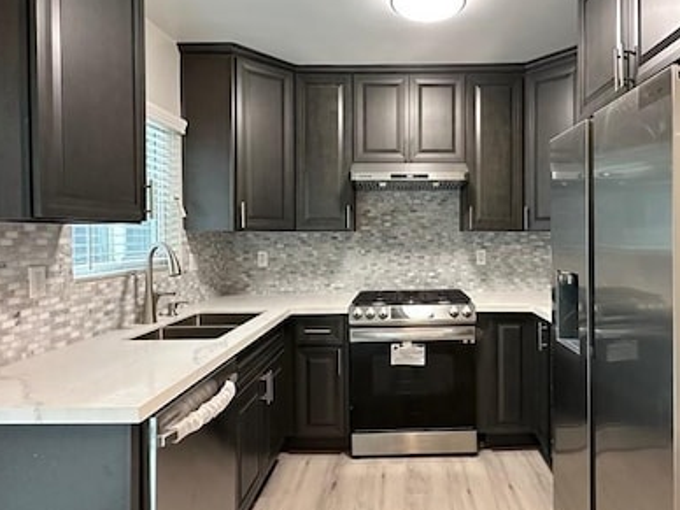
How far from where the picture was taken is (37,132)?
153 cm

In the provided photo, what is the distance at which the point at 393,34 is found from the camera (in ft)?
9.20

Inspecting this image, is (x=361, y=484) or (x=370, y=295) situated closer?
(x=361, y=484)

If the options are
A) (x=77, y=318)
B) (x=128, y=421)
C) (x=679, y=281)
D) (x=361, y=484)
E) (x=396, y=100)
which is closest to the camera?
(x=679, y=281)

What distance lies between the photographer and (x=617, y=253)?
150cm

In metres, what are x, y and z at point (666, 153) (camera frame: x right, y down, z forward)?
(0.83, -0.26, 1.19)

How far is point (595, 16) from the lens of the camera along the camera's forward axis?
1935mm

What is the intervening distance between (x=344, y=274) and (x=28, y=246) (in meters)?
2.15

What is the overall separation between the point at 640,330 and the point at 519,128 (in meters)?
2.22

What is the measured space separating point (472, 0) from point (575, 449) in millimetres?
2019

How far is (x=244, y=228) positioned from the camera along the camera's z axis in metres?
3.32

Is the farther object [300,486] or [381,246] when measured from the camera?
[381,246]

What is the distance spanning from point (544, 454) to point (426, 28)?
2537 millimetres

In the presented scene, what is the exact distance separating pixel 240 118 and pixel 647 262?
8.45 feet

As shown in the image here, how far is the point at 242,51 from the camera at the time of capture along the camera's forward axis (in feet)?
10.5

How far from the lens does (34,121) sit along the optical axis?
60.3 inches

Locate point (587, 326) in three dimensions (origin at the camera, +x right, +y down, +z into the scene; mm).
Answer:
(894, 259, 1745)

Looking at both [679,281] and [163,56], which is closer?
[679,281]

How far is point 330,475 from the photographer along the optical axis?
292 cm

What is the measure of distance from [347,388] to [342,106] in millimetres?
1839

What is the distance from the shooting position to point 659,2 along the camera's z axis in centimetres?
141

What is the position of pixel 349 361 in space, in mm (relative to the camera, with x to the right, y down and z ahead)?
(77, 638, 3110)

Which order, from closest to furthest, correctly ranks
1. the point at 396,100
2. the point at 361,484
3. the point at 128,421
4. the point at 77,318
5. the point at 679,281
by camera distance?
the point at 679,281 → the point at 128,421 → the point at 77,318 → the point at 361,484 → the point at 396,100
